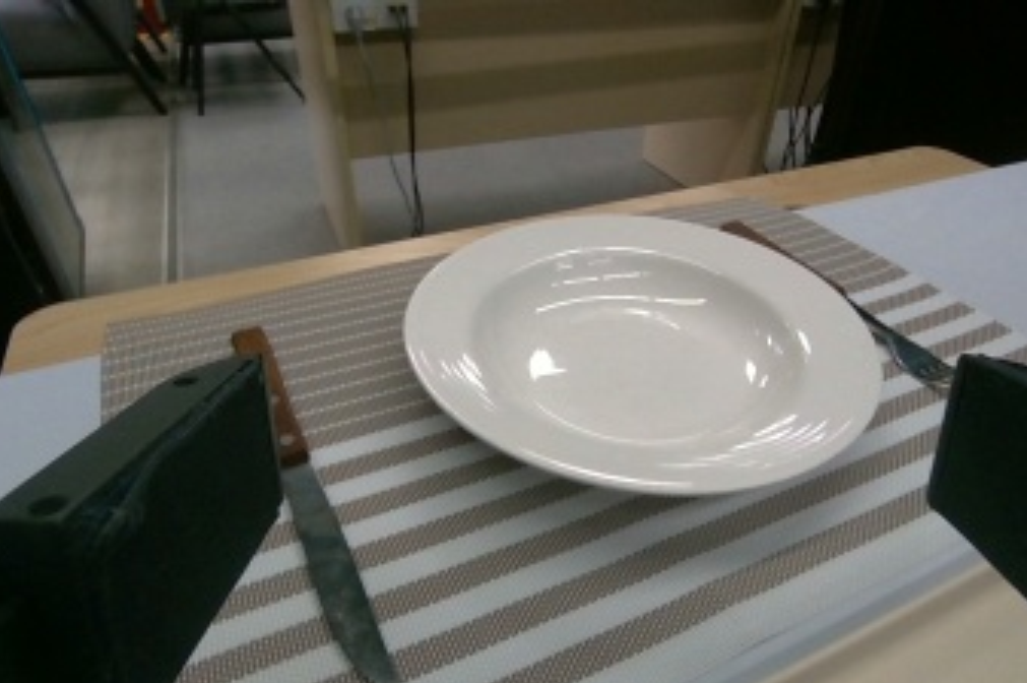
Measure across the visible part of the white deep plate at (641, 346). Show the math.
Physical size ≈ 20.5 cm
Edge pixels: (407, 315), (879, 393)
Apparent size = √((879 - 407)² + (393 - 315)²) = 478 px
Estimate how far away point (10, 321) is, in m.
1.187
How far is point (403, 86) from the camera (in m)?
1.442
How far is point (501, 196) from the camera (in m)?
2.245
